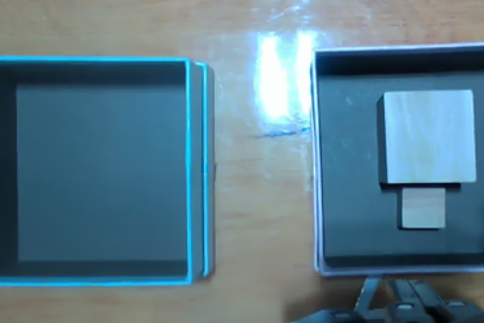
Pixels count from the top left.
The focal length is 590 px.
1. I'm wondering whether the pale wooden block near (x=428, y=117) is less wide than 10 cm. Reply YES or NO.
YES
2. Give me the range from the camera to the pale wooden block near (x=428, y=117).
Roughly 38.3 cm from the viewpoint.
